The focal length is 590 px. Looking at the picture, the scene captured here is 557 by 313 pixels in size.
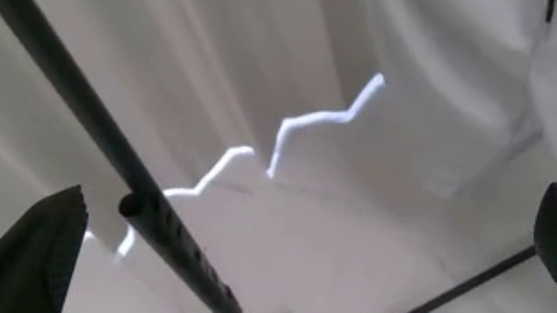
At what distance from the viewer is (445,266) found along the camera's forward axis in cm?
116.4

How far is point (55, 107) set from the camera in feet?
3.613

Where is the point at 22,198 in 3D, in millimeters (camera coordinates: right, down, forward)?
(-533, 87, 1200)

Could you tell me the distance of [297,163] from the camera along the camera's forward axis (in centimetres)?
141.0

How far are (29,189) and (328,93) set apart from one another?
0.693m

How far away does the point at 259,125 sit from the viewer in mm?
1373

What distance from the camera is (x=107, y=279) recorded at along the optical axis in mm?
1331

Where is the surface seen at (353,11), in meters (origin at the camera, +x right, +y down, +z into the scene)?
(0.154, -0.298, 1.258)

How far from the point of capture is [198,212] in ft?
4.548

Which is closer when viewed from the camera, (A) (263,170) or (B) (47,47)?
(B) (47,47)

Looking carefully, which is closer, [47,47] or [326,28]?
[47,47]

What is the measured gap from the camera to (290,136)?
1.461m

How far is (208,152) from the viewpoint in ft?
4.501

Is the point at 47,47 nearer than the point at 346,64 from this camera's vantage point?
Yes

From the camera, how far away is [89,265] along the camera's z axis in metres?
1.360

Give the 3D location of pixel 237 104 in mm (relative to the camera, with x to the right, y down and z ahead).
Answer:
(-89, -112, 1290)

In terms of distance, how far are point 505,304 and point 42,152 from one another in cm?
93.4

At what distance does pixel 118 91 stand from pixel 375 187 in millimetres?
587

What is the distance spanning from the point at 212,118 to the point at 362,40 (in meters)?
0.372

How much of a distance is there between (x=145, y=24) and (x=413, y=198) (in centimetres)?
65.5

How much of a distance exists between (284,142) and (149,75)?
42.4 centimetres
